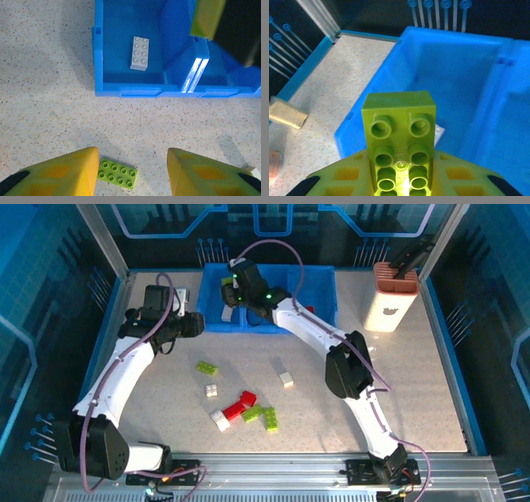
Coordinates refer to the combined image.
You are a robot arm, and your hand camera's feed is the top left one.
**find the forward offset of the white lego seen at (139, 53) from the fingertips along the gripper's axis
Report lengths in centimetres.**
Close to 24.9 centimetres.

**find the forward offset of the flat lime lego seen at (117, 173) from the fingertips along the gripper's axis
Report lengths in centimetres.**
Close to 10.7 centimetres.

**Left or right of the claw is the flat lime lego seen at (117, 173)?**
Left, that's it.

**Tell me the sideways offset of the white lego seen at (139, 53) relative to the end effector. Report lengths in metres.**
0.012 metres to the right or so.

